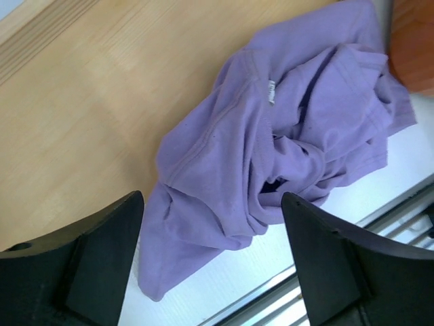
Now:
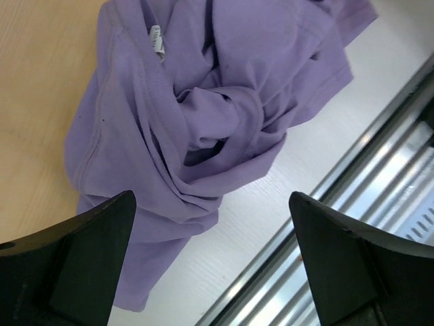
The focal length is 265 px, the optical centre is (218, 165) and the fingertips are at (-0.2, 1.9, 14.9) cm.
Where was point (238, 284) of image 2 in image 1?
[242, 301]
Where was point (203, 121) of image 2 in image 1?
[285, 164]
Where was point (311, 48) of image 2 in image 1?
[370, 135]
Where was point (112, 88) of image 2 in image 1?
[234, 117]
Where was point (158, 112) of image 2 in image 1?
[258, 146]
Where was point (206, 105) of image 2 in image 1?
[290, 152]
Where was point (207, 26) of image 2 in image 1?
[305, 94]
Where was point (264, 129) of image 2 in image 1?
[317, 183]
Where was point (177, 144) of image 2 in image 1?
[264, 175]
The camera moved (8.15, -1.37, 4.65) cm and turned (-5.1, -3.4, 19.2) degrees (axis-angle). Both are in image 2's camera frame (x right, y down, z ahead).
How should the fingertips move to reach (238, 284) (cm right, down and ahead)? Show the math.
In image 1: (242, 301)
Lens distortion: small
Corrected for the turn = (242, 301) rotated by (5.1, 3.4, -19.2) degrees = (295, 257)
Shift in x = 295 - 238 = 57 px
Pixels from centre = 295 - 218 = 77 px
Depth = (focal length * move right - pixels from centre * move ahead) / shift = (265 * 8.15 - 77 * 4.65) / 57 = (2159.75 - 358.05) / 57 = 1801.7 / 57 = 31.6 cm
Right of the camera = (x - centre x) * depth / focal length = (238 - 218) * 31.6 / 265 = 2.4 cm
Down from the camera = (y - centre y) * depth / focal length = (284 - 165) * 31.6 / 265 = 14.2 cm
Offset = (right, down, depth) - fingertips = (2.4, 14.2, 31.6) - (-0.2, 1.9, 14.9) = (2.6, 12.3, 16.7) cm
Between the fingers? no
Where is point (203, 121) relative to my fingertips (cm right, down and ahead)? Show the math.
In image 1: (285, 164)
Lens distortion: small
Corrected for the turn = (285, 164) rotated by (5.1, 3.4, -19.2) degrees = (294, 115)
Shift in x = 294 - 203 = 91 px
Pixels from centre = 294 - 218 = 76 px
Depth = (focal length * move right - pixels from centre * move ahead) / shift = (265 * 8.15 - 76 * 4.65) / 91 = (2159.75 - 353.4) / 91 = 1806.35 / 91 = 19.8 cm
Right of the camera = (x - centre x) * depth / focal length = (203 - 218) * 19.8 / 265 = -1.1 cm
Down from the camera = (y - centre y) * depth / focal length = (121 - 165) * 19.8 / 265 = -3.3 cm
Offset = (right, down, depth) - fingertips = (-1.1, -3.3, 19.8) - (-0.2, 1.9, 14.9) = (-0.9, -5.2, 4.9) cm
Between the fingers? no
